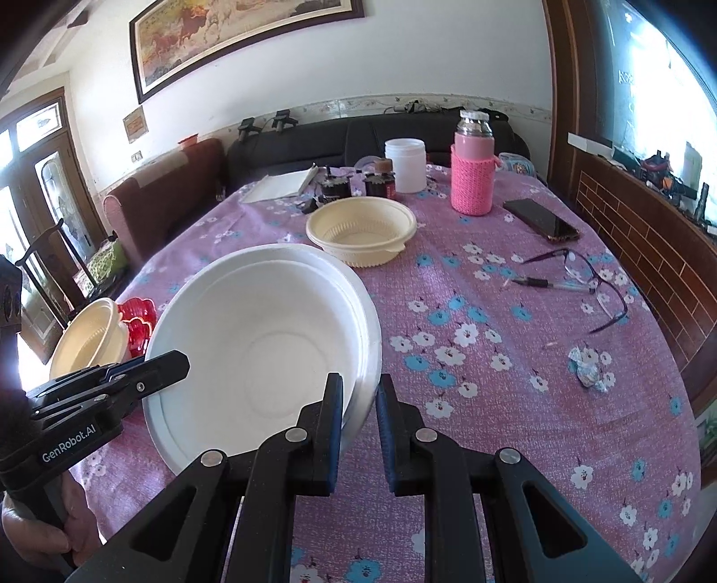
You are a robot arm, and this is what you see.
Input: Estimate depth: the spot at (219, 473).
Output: roughly 5.9 cm
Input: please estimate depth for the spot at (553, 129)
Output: roughly 100.6 cm
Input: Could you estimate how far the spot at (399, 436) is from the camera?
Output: roughly 7.9 cm
